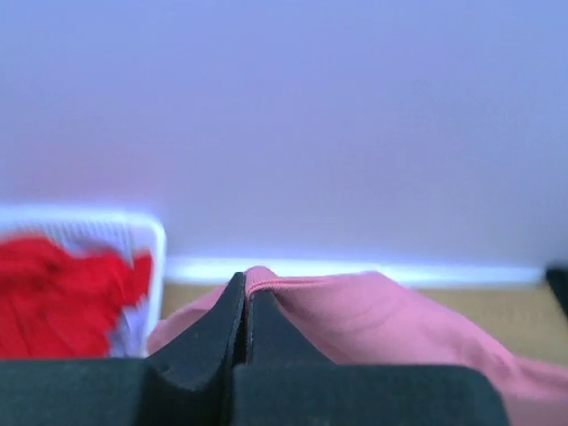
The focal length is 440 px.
Q: Could you figure out which of the spot at pixel (513, 43) and the spot at pixel (154, 246) is farther away? Answer in JSON.
A: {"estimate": "spot at pixel (154, 246)"}
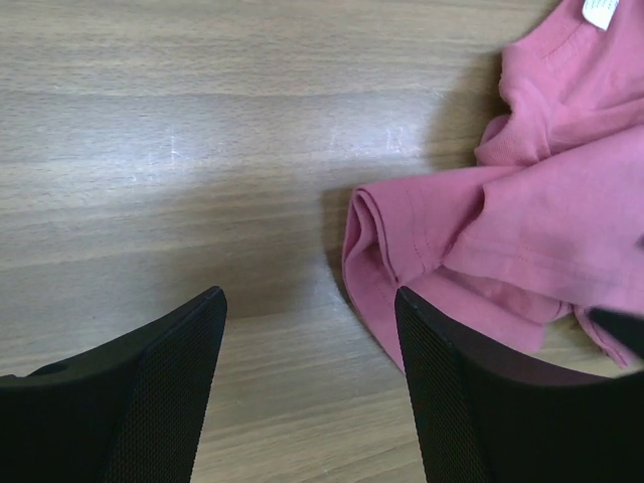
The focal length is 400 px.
Q: Could you figure out which of the spot at pixel (436, 294) and the spot at pixel (163, 437) is farther away? Answer in JSON.
A: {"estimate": "spot at pixel (436, 294)"}
